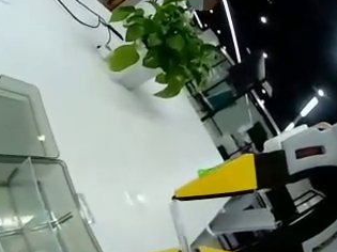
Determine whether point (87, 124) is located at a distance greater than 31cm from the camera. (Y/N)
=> Y.
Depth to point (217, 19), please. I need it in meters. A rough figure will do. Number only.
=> 5.14
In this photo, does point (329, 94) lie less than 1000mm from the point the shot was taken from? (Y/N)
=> N.
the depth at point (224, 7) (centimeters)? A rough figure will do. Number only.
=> 470
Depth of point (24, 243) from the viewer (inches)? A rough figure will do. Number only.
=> 6
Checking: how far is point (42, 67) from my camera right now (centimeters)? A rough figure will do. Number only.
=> 35
